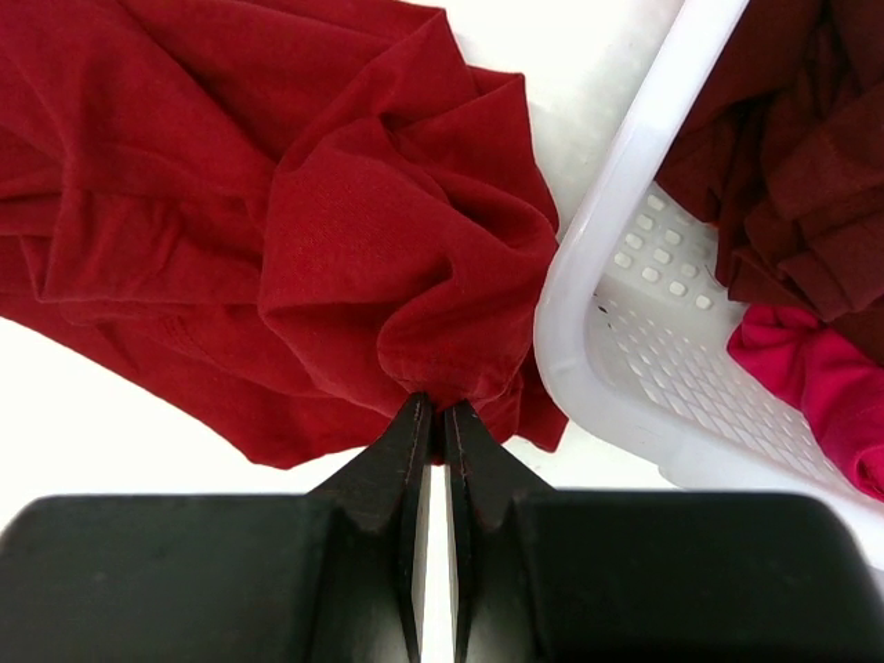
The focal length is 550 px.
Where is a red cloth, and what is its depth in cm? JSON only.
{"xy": [796, 355], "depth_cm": 22.6}
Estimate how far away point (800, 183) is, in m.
0.17
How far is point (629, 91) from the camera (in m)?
0.23
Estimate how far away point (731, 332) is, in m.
0.26
